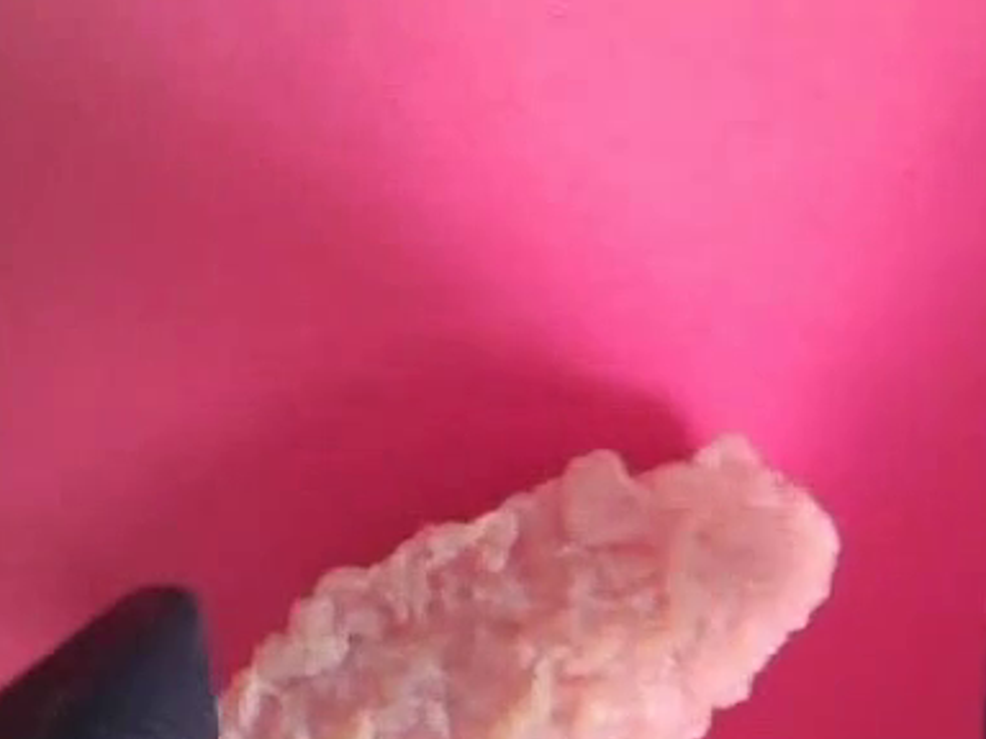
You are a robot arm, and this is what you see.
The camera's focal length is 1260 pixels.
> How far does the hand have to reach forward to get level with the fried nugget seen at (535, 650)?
approximately 1.4 cm
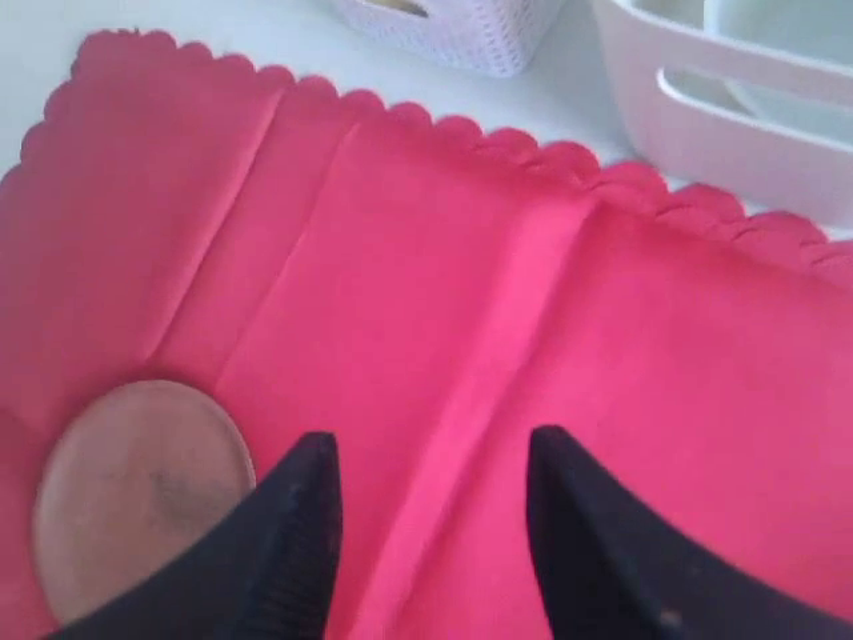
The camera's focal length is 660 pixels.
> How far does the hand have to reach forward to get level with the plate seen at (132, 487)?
approximately 21.9 cm
